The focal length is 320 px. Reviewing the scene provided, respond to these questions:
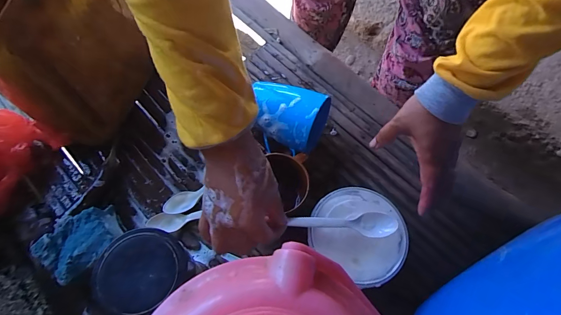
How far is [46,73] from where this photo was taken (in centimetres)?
35.8

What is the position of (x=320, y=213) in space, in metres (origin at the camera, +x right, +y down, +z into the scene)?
(0.050, 0.070, 0.403)

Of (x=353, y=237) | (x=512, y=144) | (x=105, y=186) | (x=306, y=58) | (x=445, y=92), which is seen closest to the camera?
(x=445, y=92)

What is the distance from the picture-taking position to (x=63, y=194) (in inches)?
18.29

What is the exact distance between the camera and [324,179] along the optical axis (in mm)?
487

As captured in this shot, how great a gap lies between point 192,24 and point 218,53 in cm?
3.2

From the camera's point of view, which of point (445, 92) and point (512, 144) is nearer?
point (445, 92)

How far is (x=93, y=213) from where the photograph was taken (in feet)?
1.33

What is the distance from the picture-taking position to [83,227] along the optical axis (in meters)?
0.39

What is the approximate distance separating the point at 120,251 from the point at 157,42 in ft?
0.56

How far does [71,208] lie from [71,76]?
0.562 ft

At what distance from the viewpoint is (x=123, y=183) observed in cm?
46.9

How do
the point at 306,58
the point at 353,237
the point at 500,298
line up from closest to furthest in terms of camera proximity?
the point at 500,298 < the point at 353,237 < the point at 306,58

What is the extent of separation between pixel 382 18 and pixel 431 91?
71.0 centimetres

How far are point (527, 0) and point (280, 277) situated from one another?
0.30 m

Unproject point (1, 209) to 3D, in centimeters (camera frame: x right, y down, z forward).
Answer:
(-38.4, 7.2, 44.0)

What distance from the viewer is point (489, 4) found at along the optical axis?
314 millimetres

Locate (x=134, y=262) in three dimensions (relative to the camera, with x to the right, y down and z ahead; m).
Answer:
(-0.113, 0.082, 0.249)

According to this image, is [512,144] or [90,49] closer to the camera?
[90,49]

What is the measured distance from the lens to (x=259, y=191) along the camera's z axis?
0.31 m

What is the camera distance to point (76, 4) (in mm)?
360

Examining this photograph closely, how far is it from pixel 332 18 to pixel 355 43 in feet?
1.23

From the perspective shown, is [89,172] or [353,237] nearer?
[353,237]
